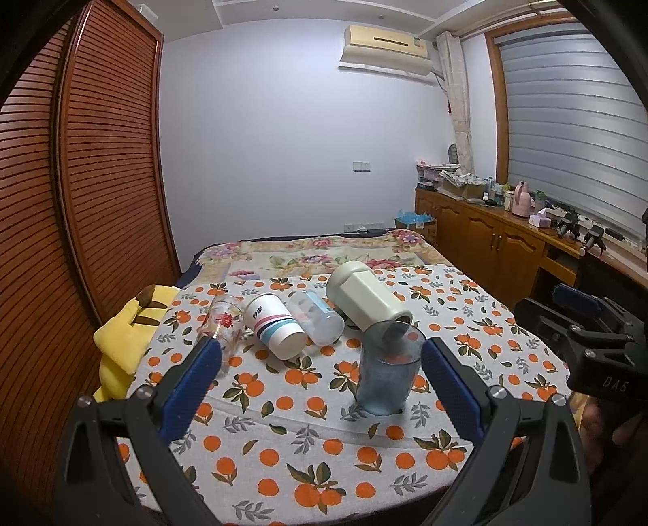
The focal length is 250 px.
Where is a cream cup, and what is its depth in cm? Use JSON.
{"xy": [364, 299], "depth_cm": 35.8}
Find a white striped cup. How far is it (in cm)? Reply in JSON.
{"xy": [275, 326], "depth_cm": 32.4}
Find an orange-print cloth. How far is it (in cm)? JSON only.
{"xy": [308, 445], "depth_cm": 21.6}
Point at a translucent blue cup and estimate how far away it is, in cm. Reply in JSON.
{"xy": [386, 370], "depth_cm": 21.0}
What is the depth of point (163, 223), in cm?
113.1
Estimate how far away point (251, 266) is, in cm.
122.6
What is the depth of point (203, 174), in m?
1.972
